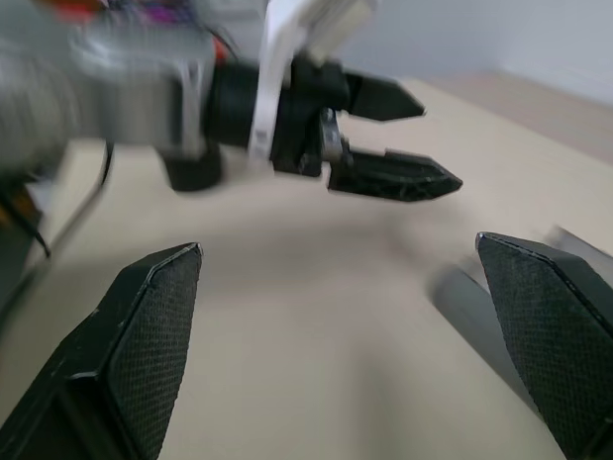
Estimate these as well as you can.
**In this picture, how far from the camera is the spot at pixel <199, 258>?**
10.1 cm

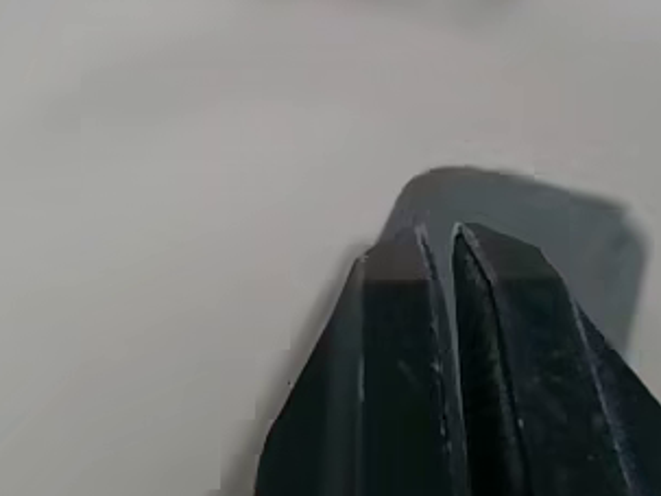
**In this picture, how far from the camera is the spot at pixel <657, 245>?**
19.8 cm

